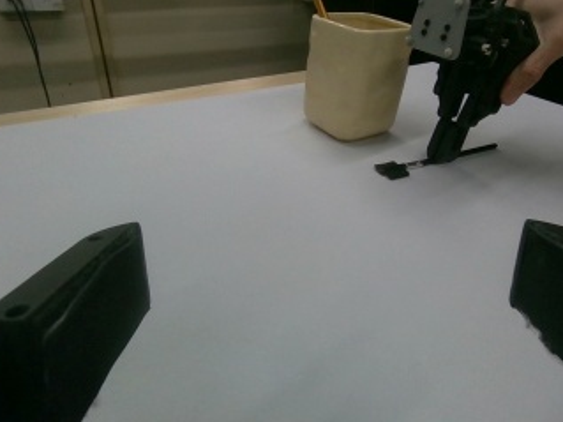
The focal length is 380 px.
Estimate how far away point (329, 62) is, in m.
0.36
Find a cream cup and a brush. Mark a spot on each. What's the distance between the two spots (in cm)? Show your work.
Cream cup: pixel (355, 73), depth ≈ 35.3 cm
Brush: pixel (394, 168), depth ≈ 35.7 cm
Gap across the image ≈ 9.5 cm
Depth gap = 35.7 - 35.3 = 0.4 cm
Straight-line distance = √(gap across the image² + depth gap²) = √(9.5² + 0.4²) = 9.5 cm
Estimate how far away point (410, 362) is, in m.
0.20
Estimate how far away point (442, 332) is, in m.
0.21
